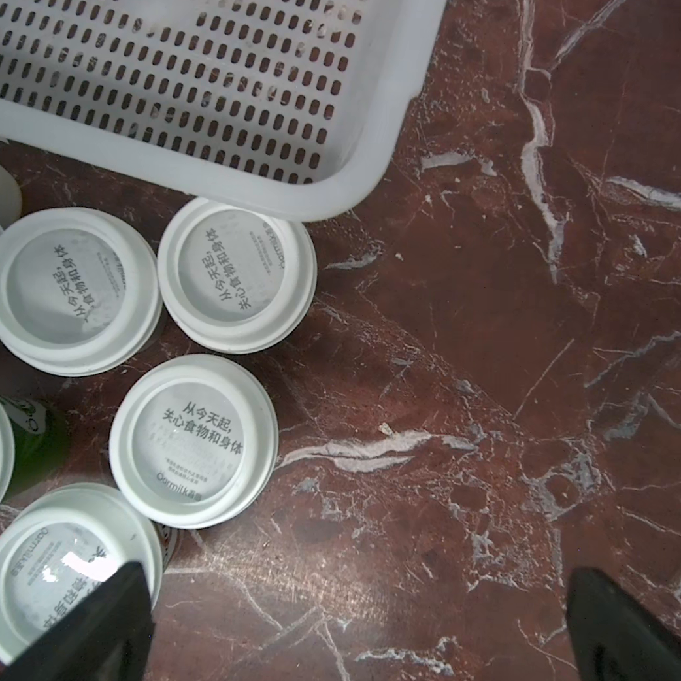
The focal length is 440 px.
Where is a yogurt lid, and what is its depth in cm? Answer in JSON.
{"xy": [195, 435], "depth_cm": 19.8}
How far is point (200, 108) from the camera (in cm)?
27.9
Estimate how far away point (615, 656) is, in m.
0.08
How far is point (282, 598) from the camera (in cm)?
25.9
